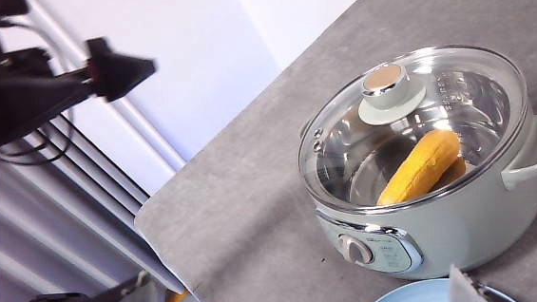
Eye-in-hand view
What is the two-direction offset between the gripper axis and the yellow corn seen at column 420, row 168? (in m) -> It's 0.127m right and 0.063m down.
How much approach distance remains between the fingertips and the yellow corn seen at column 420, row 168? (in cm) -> Around 33.5cm forward.
